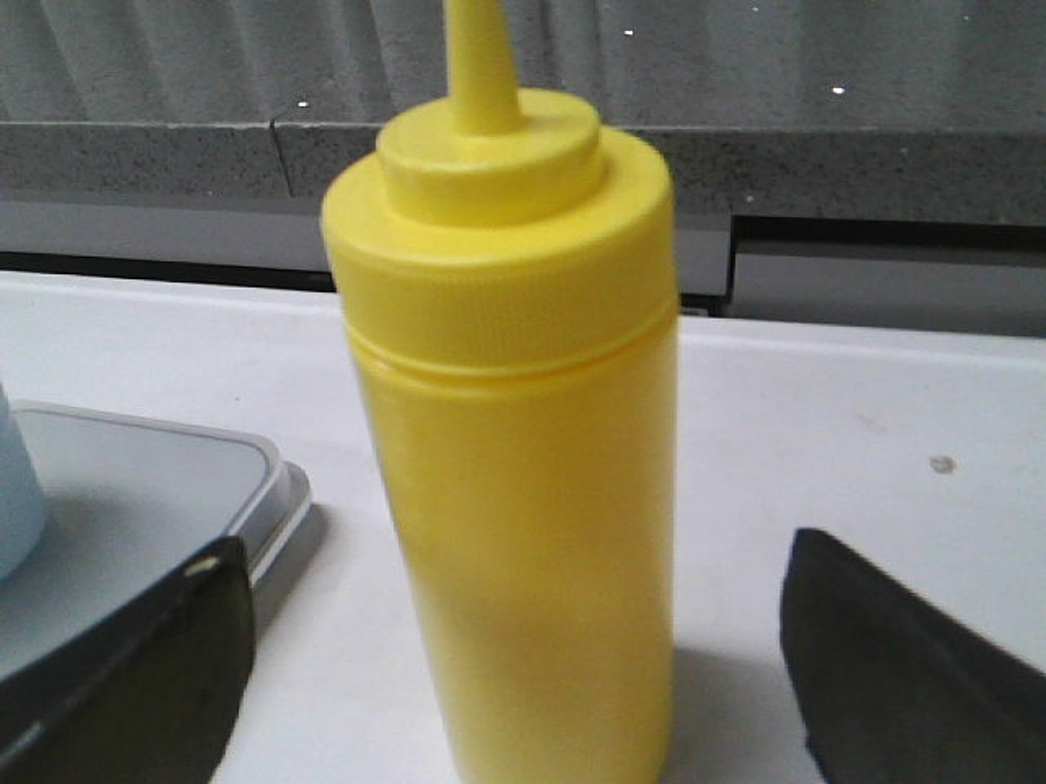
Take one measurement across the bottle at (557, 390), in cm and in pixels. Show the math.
True span ~ 5.9 cm
Endpoints: (365, 402), (675, 384)
Apparent span = sqrt((675 - 365)**2 + (402 - 384)**2) = 311 px
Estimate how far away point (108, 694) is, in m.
0.077
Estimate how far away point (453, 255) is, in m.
0.115
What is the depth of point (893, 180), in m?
0.323
